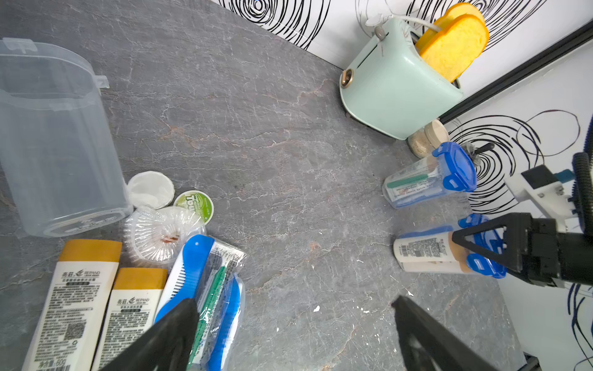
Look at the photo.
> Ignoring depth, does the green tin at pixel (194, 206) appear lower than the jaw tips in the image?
Nope.
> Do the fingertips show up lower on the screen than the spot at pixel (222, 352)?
Nope.
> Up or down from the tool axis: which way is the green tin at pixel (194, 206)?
down
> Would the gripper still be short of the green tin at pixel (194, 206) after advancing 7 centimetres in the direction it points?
Yep.
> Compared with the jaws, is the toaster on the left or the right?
right
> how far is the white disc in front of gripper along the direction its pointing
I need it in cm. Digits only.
15.2
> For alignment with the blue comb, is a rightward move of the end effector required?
Nope.
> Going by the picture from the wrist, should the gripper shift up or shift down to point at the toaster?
up
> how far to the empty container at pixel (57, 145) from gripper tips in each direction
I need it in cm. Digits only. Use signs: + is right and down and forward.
-20.5, -3.9, 11.3
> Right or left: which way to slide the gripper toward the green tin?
left
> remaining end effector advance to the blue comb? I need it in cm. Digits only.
10.2
